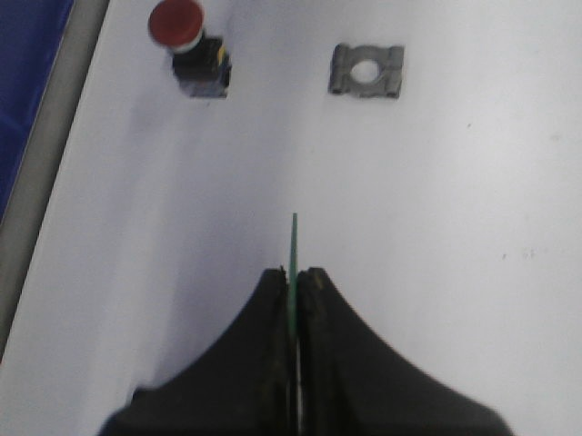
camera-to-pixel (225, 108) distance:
34.6 cm
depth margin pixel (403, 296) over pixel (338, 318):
20.3 cm
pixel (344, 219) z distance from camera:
30.9 cm
